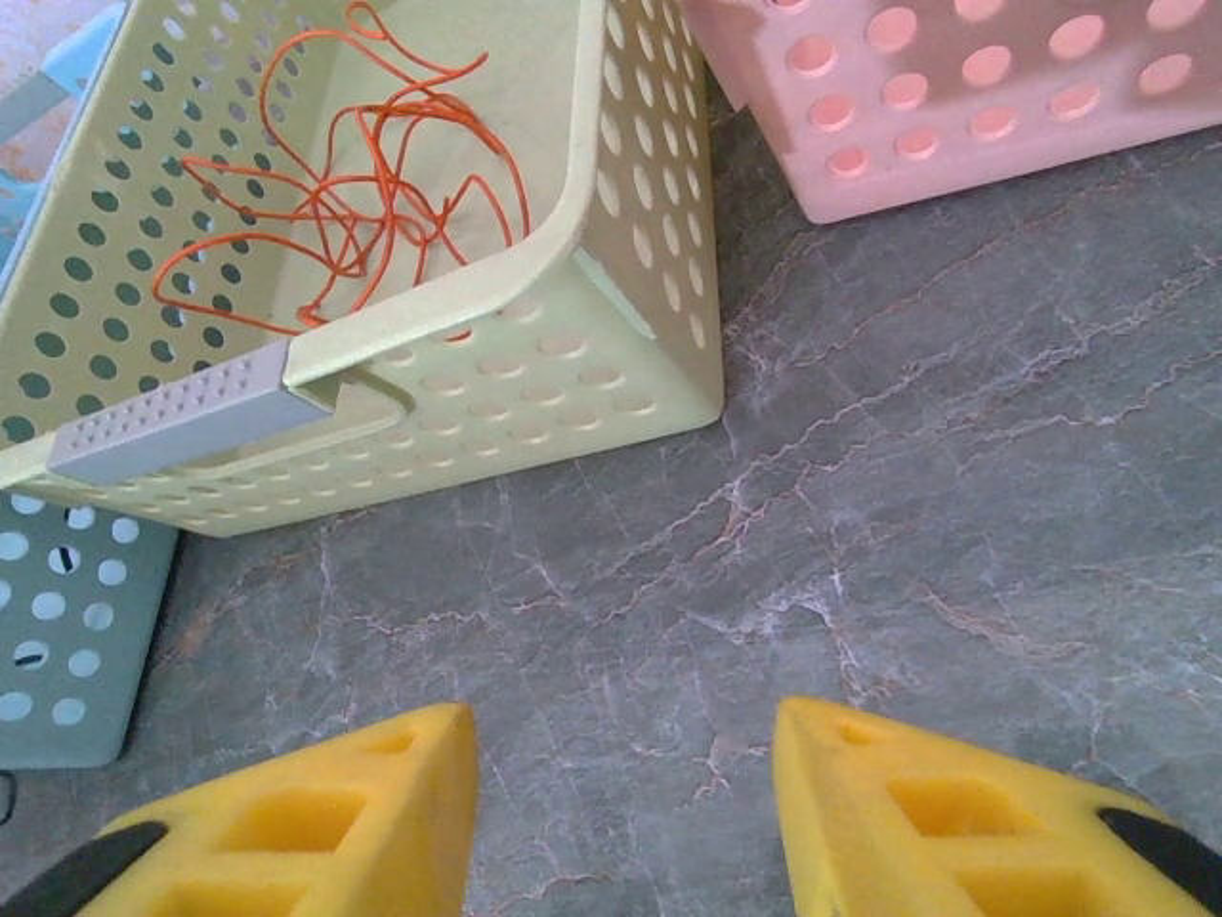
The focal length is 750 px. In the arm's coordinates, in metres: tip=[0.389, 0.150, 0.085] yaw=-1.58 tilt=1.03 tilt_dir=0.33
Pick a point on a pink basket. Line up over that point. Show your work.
Pink basket: at (888, 106)
Spot straight below the gripper: (793, 772)
Error right in the picture ≈ 0.047 m
Error up in the picture ≈ 0.118 m
Picture right, in the arm's axes = (cos(yaw), sin(yaw)) = (cos(-1.58), sin(-1.58)) = (-0.009, -1.000)
Picture up, in the arm's axes = (-sin(yaw), cos(yaw)) = (1.000, -0.009)
Move = error right × picture right + error up × picture up = 0.047 × (-0.009, -1.000) + 0.118 × (1.000, -0.009) = (0.118, -0.048) m
New position = tip + move = (0.389, 0.150) + (0.118, -0.048) = (0.507, 0.102) m
Distance to move = √(0.118² + (-0.048)²) = 0.127 m
Lined up to begin with (within 0.02 m)? 0.127 ≥ 0.02, so no
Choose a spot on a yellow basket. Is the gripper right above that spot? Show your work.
Yellow basket: at (193, 421)
Spot straight below the gripper: (793, 772)
Error right in the picture ≈ -0.087 m
Error up in the picture ≈ 0.061 m
Picture right, in the arm's axes = (cos(yaw), sin(yaw)) = (cos(-1.58), sin(-1.58)) = (-0.009, -1.000)
Picture up, in the arm's axes = (-sin(yaw), cos(yaw)) = (1.000, -0.009)
Move = error right × picture right + error up × picture up = -0.087 × (-0.009, -1.000) + 0.061 × (1.000, -0.009) = (0.062, 0.086) m
New position = tip + move = (0.389, 0.150) + (0.062, 0.086) = (0.451, 0.236) m
Distance to move = √(0.062² + 0.086²) = 0.106 m
Lined up (within 0.02 m)? 0.106 ≥ 0.02, so no
